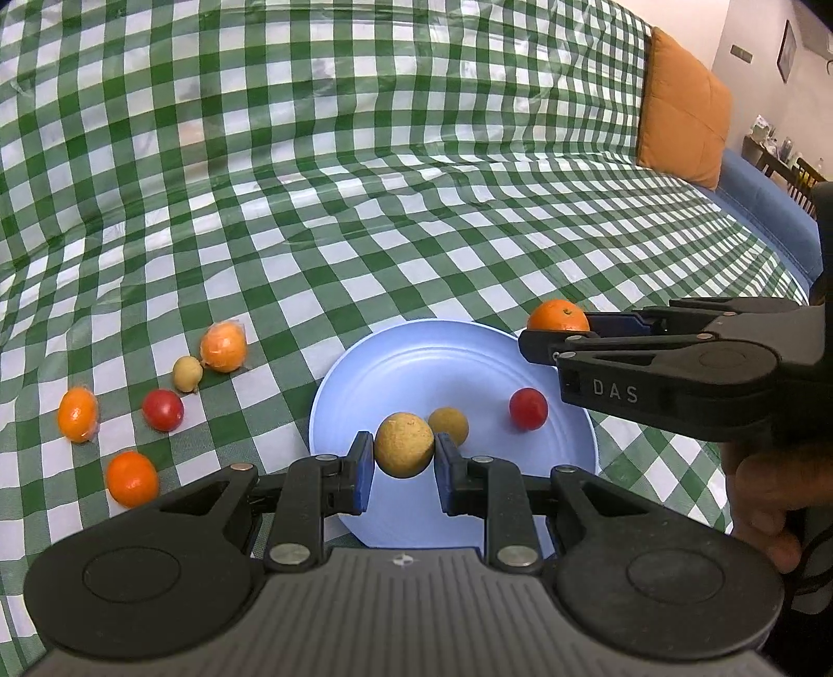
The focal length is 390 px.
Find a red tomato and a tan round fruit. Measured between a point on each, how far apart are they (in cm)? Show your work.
Red tomato: at (527, 405), depth ≈ 26.8 cm
Tan round fruit: at (403, 445), depth ≈ 14.0 cm
Gap in the image plane ≈ 8.9 cm
Depth gap = 26.8 − 14.0 = 12.8 cm
Straight-line distance = √(gap in the image plane² + depth gap²) = √(8.9² + 12.8²) = 15.6 cm
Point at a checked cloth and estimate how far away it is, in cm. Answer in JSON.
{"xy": [316, 172], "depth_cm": 48.7}
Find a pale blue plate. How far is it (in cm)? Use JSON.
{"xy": [417, 367], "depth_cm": 30.4}
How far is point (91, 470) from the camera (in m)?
0.205
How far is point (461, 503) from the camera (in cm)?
9.7
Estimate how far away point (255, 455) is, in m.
0.246
